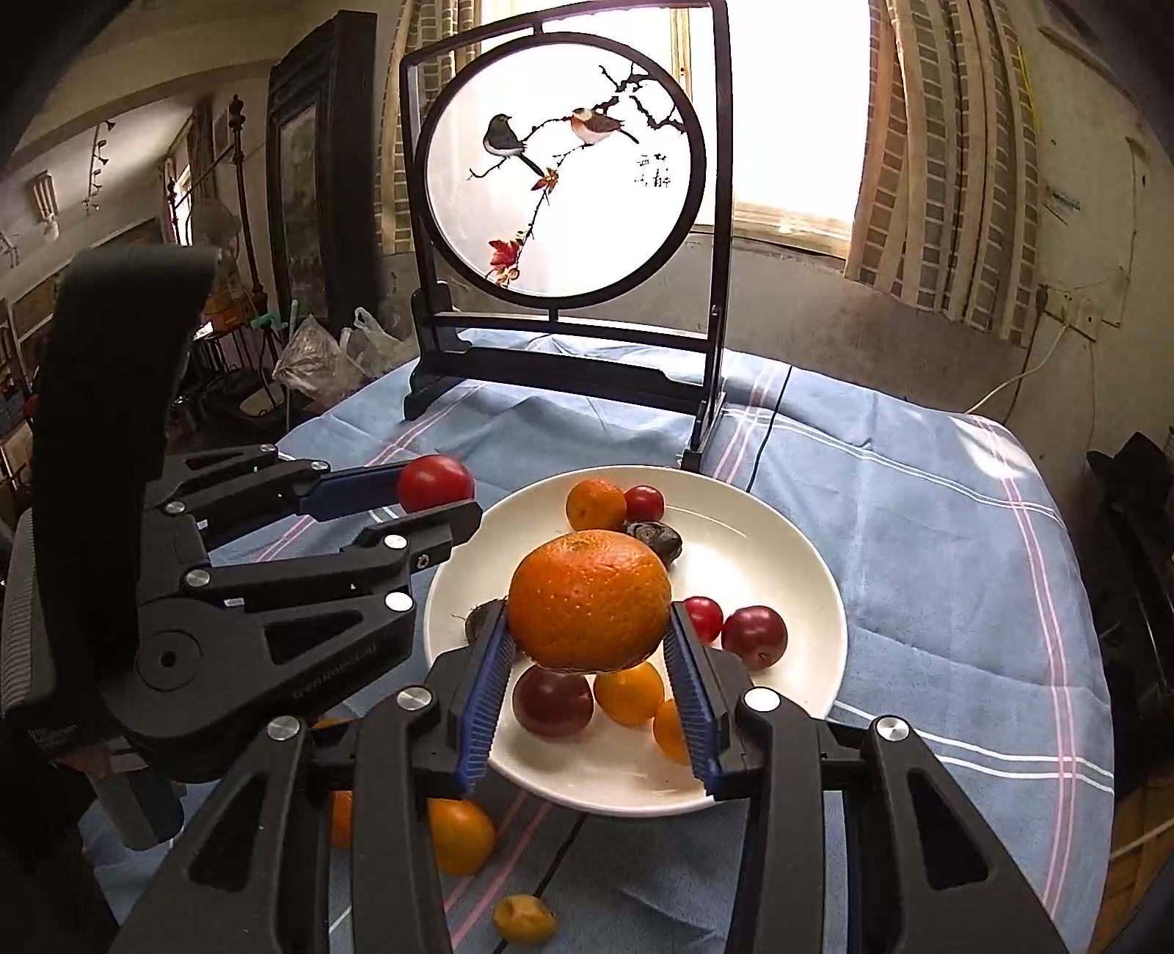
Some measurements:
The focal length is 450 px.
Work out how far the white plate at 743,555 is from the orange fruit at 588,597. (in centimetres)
23.8 cm
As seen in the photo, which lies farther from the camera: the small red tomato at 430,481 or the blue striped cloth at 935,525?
The blue striped cloth
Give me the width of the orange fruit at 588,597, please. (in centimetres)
3.9 cm
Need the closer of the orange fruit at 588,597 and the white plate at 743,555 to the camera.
The orange fruit
